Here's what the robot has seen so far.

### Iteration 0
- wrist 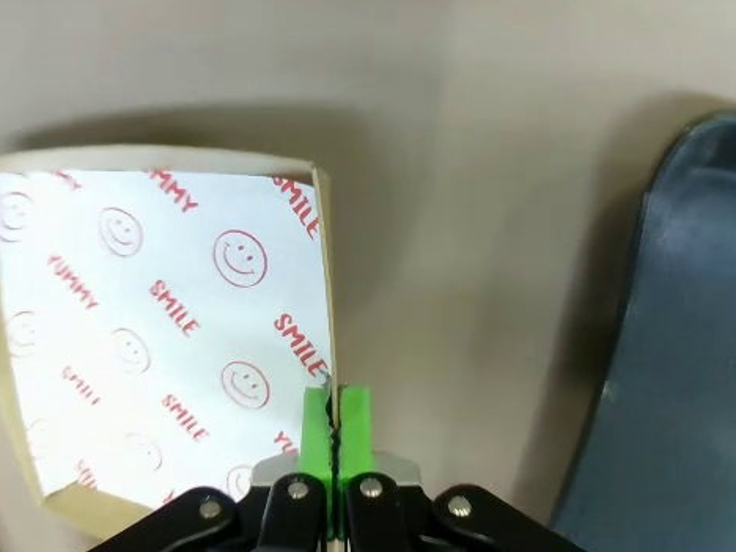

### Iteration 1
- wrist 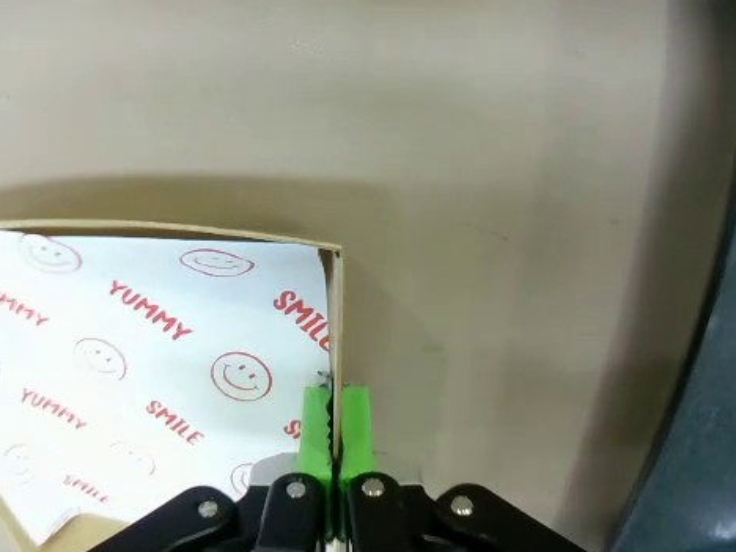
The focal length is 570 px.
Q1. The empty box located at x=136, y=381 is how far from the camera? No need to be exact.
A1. Approx. 15 centimeters

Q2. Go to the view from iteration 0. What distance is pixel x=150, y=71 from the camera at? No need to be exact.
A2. Approx. 17 centimeters

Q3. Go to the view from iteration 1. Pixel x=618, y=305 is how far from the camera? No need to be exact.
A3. Approx. 15 centimeters

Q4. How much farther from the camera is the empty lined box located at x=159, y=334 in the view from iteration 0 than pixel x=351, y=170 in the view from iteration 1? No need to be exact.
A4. 3 centimeters

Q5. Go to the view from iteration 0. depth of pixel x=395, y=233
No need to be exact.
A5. Approx. 19 centimeters

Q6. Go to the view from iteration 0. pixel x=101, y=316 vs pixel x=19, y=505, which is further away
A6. Pixel x=19, y=505

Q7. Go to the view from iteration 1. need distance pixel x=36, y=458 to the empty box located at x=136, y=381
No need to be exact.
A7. Approx. 6 centimeters

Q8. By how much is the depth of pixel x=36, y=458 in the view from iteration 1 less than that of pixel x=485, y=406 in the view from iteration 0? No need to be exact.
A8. 4 centimeters

